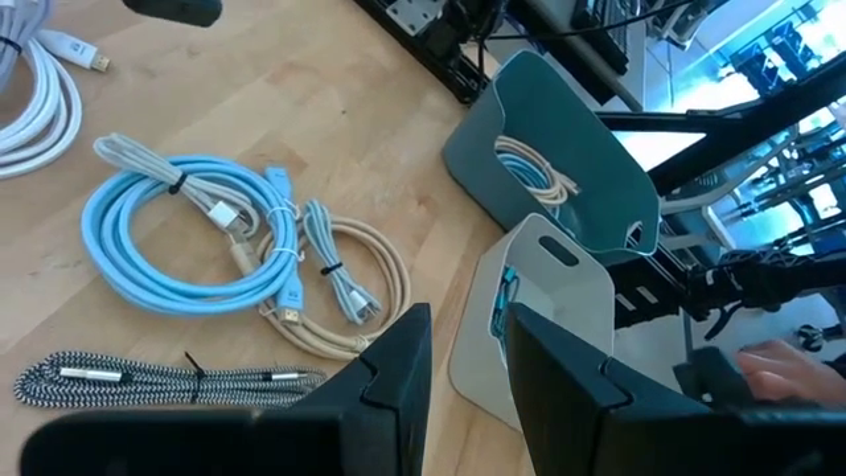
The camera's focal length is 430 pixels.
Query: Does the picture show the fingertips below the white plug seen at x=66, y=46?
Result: Yes.
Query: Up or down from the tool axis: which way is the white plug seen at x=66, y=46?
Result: You'd move up.
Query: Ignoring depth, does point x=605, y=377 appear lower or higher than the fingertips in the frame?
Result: Point x=605, y=377 is lower in the frame.
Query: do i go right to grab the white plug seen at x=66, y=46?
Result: No.
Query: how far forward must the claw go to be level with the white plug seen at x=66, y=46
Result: 25.0 cm more.
